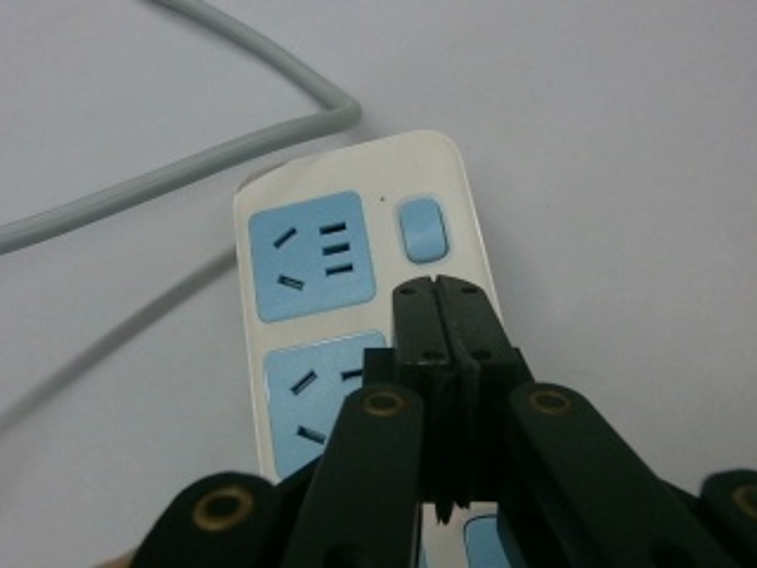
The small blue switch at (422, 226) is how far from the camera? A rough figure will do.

15 cm

